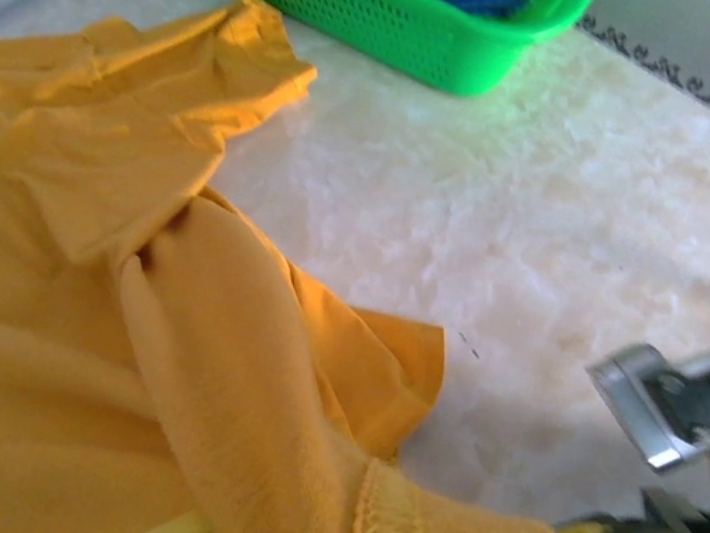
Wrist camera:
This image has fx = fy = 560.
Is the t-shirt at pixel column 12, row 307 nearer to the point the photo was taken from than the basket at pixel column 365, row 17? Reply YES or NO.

YES.

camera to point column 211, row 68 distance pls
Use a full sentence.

Along the camera's viewing axis, point column 211, row 68 is 0.46 m out.

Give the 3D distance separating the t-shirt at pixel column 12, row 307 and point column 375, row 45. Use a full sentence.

The real-world distance between the t-shirt at pixel column 12, row 307 and point column 375, row 45 is approximately 0.34 m.

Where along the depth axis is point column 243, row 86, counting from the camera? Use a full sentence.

The distance between the lens and point column 243, row 86 is 0.45 m.

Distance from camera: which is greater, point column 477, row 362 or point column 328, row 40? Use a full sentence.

As for point column 477, row 362 and point column 328, row 40, the farther away is point column 328, row 40.

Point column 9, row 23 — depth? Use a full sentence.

The depth at point column 9, row 23 is 0.48 m.

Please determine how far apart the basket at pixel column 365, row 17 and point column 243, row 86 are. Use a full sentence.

Between the basket at pixel column 365, row 17 and point column 243, row 86, the distance is 0.11 m.

